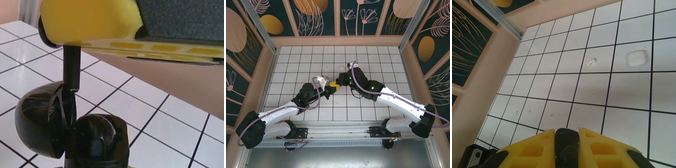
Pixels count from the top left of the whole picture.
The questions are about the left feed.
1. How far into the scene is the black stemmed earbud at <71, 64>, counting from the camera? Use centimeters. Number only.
9.6
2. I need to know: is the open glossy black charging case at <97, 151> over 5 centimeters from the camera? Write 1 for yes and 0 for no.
1
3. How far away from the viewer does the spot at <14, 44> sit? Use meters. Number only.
0.668
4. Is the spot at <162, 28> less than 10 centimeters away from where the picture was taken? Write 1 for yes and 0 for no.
1
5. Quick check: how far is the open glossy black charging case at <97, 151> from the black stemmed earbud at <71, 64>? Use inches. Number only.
1.3
